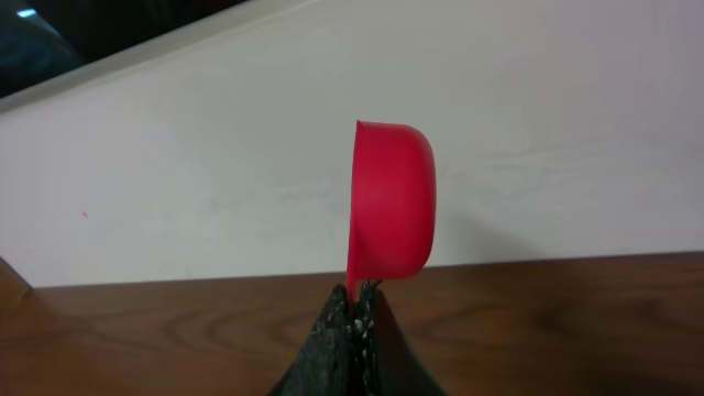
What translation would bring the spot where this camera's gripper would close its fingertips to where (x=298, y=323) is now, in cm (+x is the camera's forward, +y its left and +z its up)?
(38.8, 6.7, -13.8)

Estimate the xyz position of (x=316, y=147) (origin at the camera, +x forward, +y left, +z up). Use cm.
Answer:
(43.9, 4.0, 5.9)

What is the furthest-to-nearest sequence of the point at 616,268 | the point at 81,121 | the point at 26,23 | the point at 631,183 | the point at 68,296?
1. the point at 68,296
2. the point at 26,23
3. the point at 81,121
4. the point at 616,268
5. the point at 631,183

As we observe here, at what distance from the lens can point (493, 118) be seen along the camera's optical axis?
371mm

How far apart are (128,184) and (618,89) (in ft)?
2.107

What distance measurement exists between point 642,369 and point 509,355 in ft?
0.353

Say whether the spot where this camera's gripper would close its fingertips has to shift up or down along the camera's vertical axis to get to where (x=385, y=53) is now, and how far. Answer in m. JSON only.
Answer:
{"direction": "up", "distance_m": 0.180}

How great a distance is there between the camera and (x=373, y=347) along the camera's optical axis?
0.068m

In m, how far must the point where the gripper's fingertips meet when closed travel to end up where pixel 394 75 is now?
0.323

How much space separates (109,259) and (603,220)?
2.626 feet

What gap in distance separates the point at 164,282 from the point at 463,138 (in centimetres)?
59.7

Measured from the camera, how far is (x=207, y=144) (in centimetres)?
47.5

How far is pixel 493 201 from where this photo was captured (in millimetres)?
422

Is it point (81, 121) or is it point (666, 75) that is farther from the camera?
point (81, 121)

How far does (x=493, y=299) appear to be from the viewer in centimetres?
41.9

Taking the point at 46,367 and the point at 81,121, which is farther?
the point at 46,367

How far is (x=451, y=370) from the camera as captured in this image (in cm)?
36.4

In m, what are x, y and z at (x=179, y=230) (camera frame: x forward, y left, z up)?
(0.579, 0.275, -0.056)

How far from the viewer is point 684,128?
335 millimetres

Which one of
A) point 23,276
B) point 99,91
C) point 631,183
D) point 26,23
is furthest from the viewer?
point 23,276

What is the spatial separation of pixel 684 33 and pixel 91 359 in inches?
32.75

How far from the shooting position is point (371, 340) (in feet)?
0.233

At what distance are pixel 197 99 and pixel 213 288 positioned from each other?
329 mm

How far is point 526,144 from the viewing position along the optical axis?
37.7 centimetres

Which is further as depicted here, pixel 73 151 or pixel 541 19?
pixel 73 151

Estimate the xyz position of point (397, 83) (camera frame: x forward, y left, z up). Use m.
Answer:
(0.375, -0.052, 0.119)

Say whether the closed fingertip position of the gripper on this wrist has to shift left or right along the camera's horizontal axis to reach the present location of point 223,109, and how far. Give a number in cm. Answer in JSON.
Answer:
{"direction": "left", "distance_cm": 15.4}
